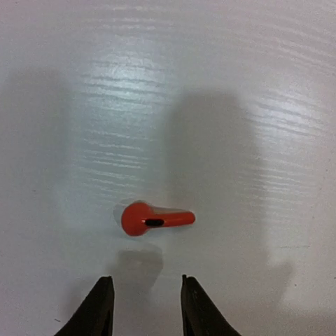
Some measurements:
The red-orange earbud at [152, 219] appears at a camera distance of 10.5 cm.
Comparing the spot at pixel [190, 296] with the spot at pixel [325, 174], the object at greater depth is the spot at pixel [325, 174].
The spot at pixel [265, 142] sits 10.2 cm from the camera.
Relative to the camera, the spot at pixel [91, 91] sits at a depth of 9.6 cm.
